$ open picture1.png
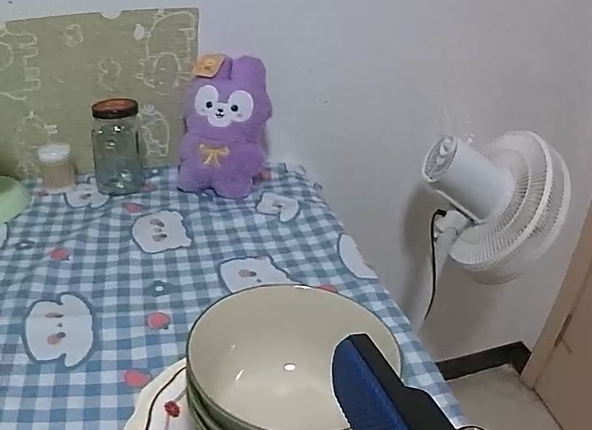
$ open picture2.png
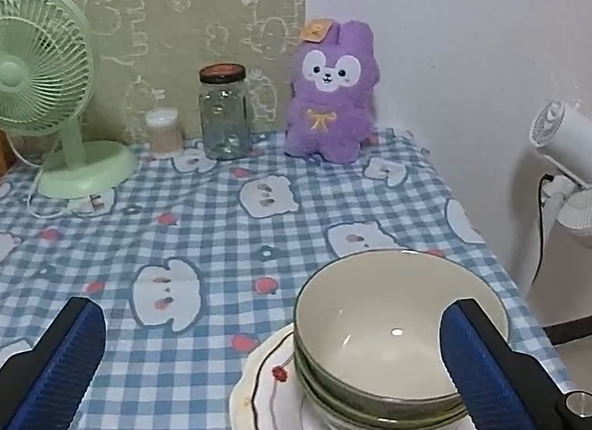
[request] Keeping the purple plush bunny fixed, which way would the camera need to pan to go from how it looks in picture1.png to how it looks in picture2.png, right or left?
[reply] left
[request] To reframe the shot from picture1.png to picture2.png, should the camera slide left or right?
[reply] left
